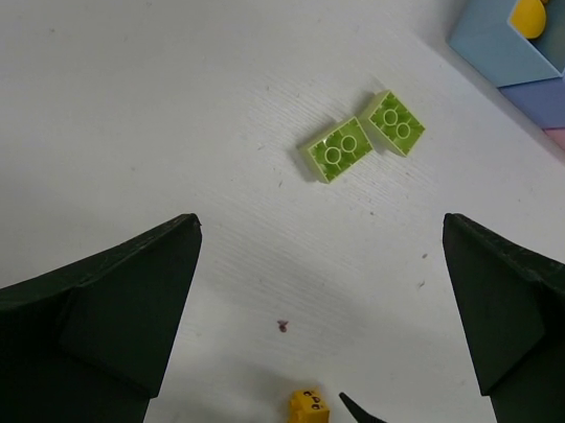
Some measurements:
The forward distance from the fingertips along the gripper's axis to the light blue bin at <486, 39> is 21.9 centimetres.
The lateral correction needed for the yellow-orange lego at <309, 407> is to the left.
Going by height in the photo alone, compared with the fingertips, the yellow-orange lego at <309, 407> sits lower.
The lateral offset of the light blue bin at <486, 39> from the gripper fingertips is 13.2 centimetres right.
